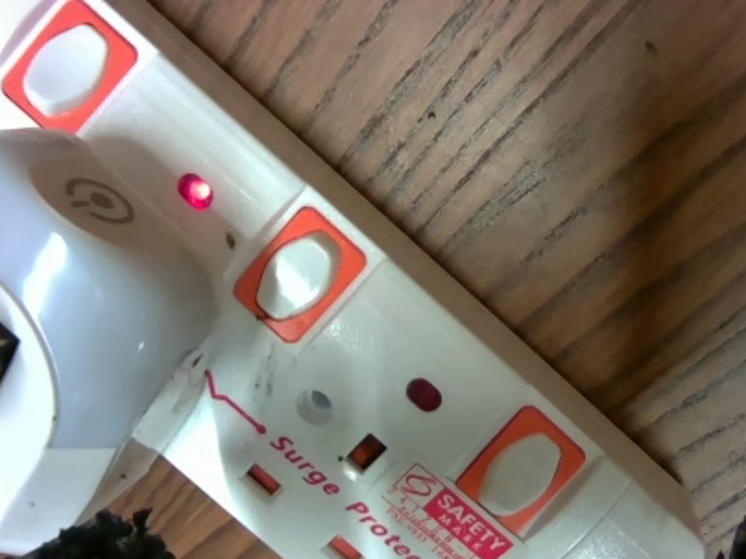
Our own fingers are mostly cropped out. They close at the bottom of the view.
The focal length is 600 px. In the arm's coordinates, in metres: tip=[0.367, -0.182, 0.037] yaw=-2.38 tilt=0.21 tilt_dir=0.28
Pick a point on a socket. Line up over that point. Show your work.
Socket: at (464, 460)
Spot straight below the gripper: (459, 480)
Offset right in the image: about 0.001 m
Offset up in the image: about 0.004 m
Image right, in the arm's axes = (cos(yaw), sin(yaw)) = (cos(-2.38), sin(-2.38)) = (-0.724, -0.690)
Image up, in the arm's axes = (-sin(yaw), cos(yaw)) = (0.690, -0.724)
Move = offset right * image right + offset up * image up = 0.001 * (-0.724, -0.690) + 0.004 * (0.690, -0.724) = (0.002, -0.004) m
Goal = tip + move = (0.367, -0.182) + (0.002, -0.004) = (0.369, -0.186) m
Distance to move = sqrt(0.002^2 + (-0.004)^2) = 0.004 m
Lined up to begin with (within 0.02 m)? 0.004 < 0.02, so yes
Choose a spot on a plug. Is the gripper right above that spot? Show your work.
Plug: at (30, 316)
Spot straight below the gripper: (459, 480)
Offset right in the image: about -0.052 m
Offset up in the image: about 0.040 m
Image right, in the arm's axes = (cos(yaw), sin(yaw)) = (cos(-2.38), sin(-2.38)) = (-0.724, -0.690)
Image up, in the arm's axes = (-sin(yaw), cos(yaw)) = (0.690, -0.724)
Move = offset right * image right + offset up * image up = -0.052 * (-0.724, -0.690) + 0.040 * (0.690, -0.724) = (0.065, 0.007) m
Goal = tip + move = (0.367, -0.182) + (0.065, 0.007) = (0.432, -0.175) m
Distance to move = sqrt(0.065^2 + 0.007^2) = 0.065 m
Lined up (within 0.02 m)? 0.065 >= 0.02, so no
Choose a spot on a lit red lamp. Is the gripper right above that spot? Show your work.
Lit red lamp: at (194, 190)
Spot straight below the gripper: (459, 480)
Offset right in the image: about -0.049 m
Offset up in the image: about 0.053 m
Image right, in the arm's axes = (cos(yaw), sin(yaw)) = (cos(-2.38), sin(-2.38)) = (-0.724, -0.690)
Image up, in the arm's axes = (-sin(yaw), cos(yaw)) = (0.690, -0.724)
Move = offset right * image right + offset up * image up = -0.049 * (-0.724, -0.690) + 0.053 * (0.690, -0.724) = (0.072, -0.005) m
Goal = tip + move = (0.367, -0.182) + (0.072, -0.005) = (0.439, -0.187) m
Distance to move = sqrt(0.072^2 + (-0.005)^2) = 0.072 m
Lined up (within 0.02 m)? 0.072 >= 0.02, so no
